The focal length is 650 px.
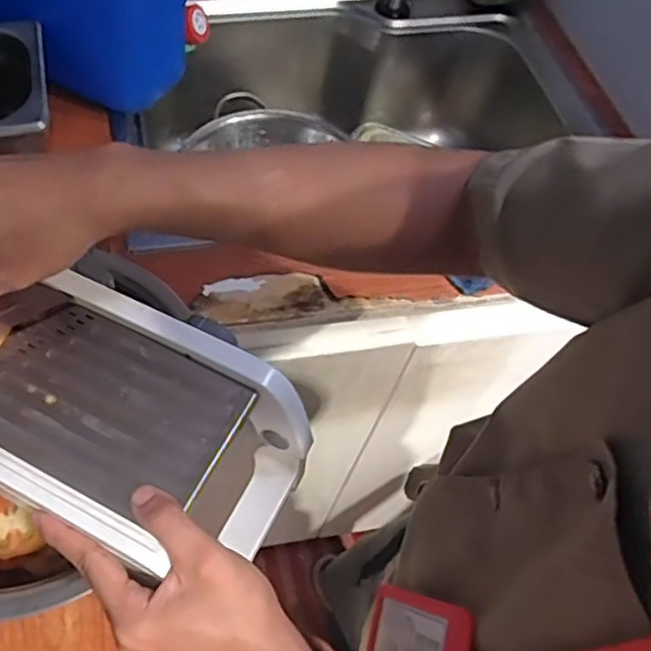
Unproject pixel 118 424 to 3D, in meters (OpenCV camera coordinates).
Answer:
(-0.123, 0.059, 0.368)

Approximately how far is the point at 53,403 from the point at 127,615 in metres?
0.134

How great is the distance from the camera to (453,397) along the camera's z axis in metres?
0.857

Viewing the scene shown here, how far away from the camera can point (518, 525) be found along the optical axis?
366 mm

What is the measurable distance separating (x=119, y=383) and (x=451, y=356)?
1.454 ft

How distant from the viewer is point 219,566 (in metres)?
0.323

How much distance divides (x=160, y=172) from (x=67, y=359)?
133mm

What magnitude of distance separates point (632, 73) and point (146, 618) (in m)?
1.029

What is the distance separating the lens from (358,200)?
382 mm

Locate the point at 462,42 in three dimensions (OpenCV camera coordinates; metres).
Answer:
(0.176, -0.377, 0.940)

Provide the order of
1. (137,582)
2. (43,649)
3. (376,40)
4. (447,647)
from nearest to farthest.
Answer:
(137,582), (447,647), (43,649), (376,40)

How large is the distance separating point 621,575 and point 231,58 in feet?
2.801

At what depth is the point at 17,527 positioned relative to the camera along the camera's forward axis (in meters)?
0.399

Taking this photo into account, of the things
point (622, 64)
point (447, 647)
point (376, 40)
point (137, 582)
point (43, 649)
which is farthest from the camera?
point (622, 64)

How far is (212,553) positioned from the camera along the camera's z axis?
0.324m

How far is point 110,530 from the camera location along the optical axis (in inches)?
12.83

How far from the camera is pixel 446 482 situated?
0.451m

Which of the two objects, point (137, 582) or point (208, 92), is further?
point (208, 92)

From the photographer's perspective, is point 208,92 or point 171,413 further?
point 208,92

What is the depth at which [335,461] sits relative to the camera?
973mm

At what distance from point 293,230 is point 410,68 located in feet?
2.197

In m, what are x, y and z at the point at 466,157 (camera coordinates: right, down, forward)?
(0.077, -0.093, 0.389)
